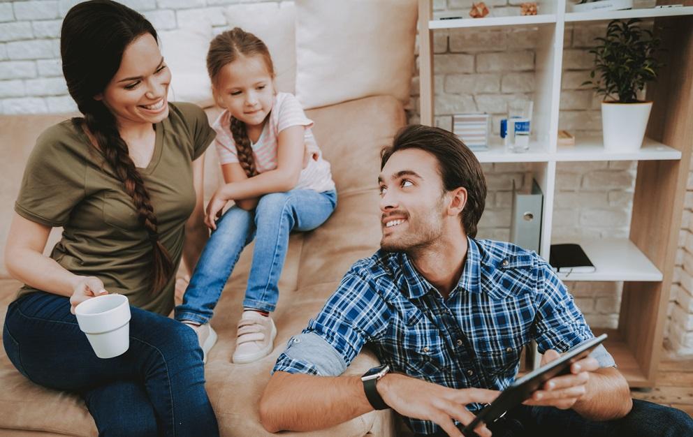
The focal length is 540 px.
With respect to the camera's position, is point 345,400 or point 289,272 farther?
point 289,272

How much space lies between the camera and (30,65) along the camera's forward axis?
2.36 m

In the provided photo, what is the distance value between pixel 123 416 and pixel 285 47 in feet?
4.64

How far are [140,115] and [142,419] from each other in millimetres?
734

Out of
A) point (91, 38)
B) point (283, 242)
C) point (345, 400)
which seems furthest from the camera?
point (283, 242)

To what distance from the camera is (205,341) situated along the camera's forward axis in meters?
1.43

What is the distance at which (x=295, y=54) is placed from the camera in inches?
81.0

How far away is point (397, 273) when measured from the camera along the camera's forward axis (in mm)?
1226

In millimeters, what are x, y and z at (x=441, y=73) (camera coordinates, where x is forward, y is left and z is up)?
(2123, -369, 565)

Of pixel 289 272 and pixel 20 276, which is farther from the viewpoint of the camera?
pixel 289 272

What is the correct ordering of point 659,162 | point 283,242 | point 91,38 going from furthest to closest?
point 659,162 → point 283,242 → point 91,38

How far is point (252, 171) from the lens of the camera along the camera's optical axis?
69.0 inches

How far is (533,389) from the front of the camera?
0.86 meters

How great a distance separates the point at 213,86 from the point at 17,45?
1.25m

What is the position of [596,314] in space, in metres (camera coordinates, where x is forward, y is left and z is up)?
(2.29, -1.05, -0.40)

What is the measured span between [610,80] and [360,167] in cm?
86

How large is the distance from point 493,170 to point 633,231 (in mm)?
577

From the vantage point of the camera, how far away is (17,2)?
2.28m

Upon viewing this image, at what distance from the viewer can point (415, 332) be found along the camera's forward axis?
47.5 inches

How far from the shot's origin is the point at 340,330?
45.9 inches

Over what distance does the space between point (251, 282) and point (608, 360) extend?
88 centimetres

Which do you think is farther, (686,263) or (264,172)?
(686,263)

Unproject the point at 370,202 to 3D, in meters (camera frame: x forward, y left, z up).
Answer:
(1.85, -0.08, 0.05)
